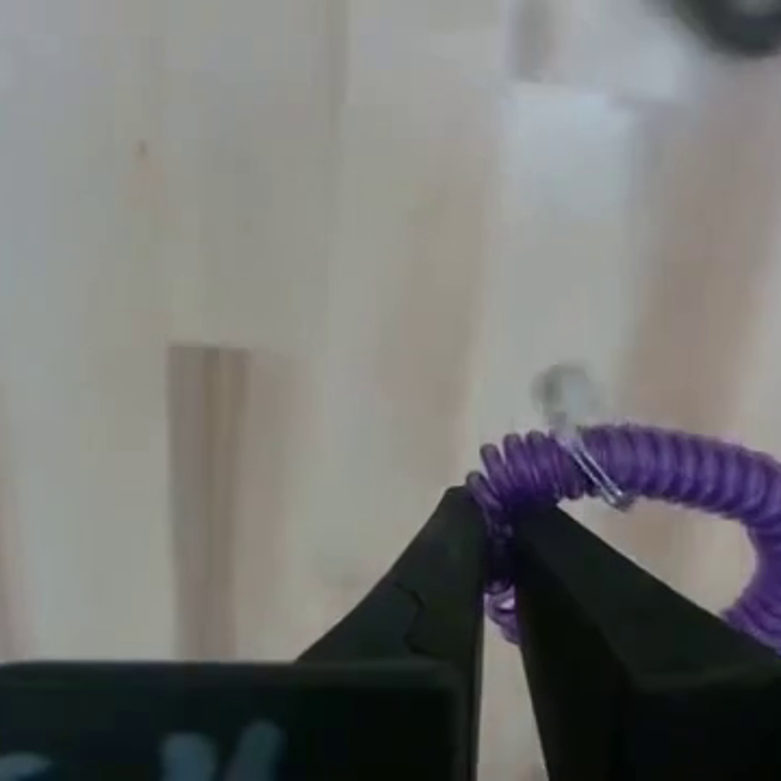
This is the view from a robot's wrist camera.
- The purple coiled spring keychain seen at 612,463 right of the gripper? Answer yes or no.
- Yes
